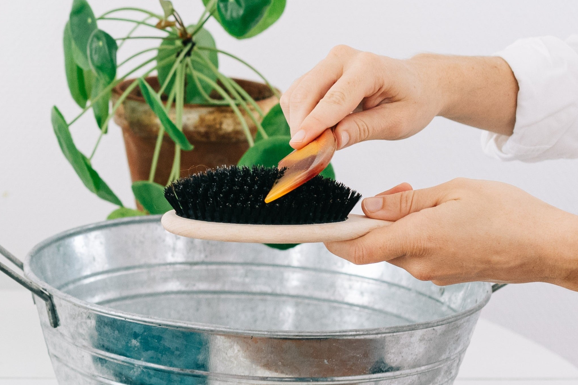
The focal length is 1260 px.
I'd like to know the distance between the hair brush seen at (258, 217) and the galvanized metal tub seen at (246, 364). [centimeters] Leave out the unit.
11.7
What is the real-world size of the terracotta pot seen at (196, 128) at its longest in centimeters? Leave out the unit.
14.6
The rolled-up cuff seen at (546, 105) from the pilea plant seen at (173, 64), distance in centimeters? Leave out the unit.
34.1
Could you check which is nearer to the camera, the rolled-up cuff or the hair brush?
hair brush
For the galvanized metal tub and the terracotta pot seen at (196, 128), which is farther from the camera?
terracotta pot
